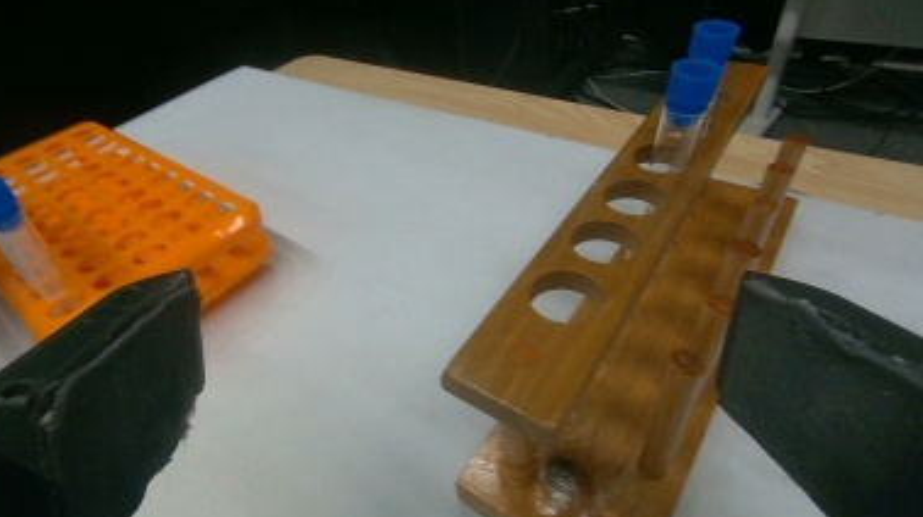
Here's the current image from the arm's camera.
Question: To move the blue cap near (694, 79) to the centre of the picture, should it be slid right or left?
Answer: left

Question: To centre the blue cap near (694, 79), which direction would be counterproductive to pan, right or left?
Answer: left

